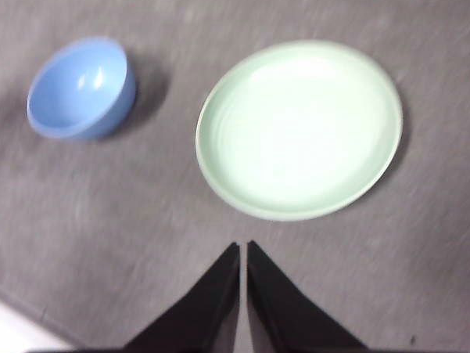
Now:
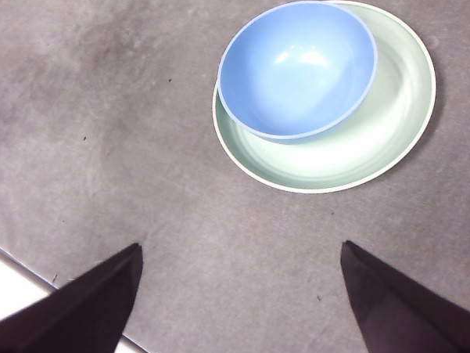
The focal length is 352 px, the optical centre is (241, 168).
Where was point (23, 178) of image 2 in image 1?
[12, 215]
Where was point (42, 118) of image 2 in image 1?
[32, 156]
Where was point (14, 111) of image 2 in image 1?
[4, 149]
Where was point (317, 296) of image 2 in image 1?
hidden
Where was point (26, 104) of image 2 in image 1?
[16, 142]
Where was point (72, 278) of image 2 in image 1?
[60, 312]
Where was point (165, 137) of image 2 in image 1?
[151, 171]
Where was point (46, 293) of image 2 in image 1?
[34, 328]
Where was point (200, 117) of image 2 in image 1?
[184, 152]
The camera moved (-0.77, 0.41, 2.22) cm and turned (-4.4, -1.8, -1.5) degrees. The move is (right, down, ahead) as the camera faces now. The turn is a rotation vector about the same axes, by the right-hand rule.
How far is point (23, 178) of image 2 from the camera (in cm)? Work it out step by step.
Same point in image 1: (12, 215)
Lens distortion: small
With the camera's turn undone = (12, 215) rotated by (4.4, 1.8, 1.5) degrees = (28, 181)
Parallax in x = 28 − 23 = 5 px, too small to triangulate
Depth ≈ 42.1 cm
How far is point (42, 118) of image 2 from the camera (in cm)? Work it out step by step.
Same point in image 1: (32, 156)
Lens distortion: small
With the camera's turn undone = (32, 156) rotated by (4.4, 1.8, 1.5) degrees = (46, 124)
Parallax in y = 124 − 118 = 6 px, too small to triangulate
Depth ≈ 44.7 cm
